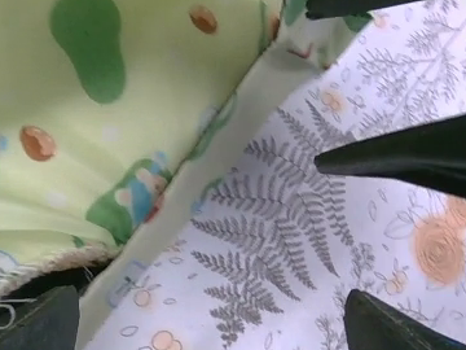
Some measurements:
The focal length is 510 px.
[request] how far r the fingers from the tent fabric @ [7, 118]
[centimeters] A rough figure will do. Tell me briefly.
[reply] It's 15 cm.
